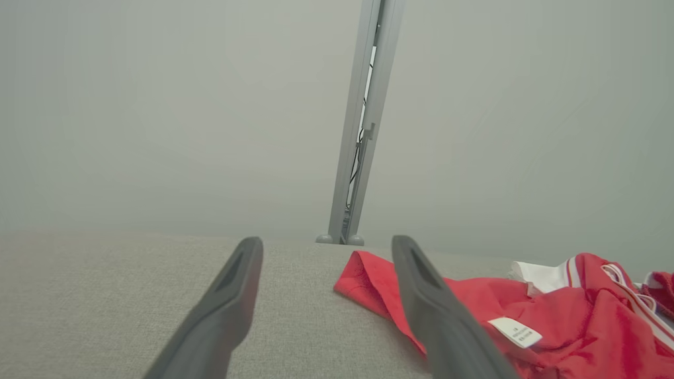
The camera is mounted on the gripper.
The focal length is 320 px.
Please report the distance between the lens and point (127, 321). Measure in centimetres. The camera is 25.3 cm from point (127, 321).
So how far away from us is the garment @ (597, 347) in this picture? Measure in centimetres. I'd estimate 24.9 cm.
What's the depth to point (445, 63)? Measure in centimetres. 64.6 cm, roughly.
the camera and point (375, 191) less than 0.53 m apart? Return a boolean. False
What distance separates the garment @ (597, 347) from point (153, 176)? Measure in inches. ~28.2 in
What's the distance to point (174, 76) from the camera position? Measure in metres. 0.592 m from the camera.
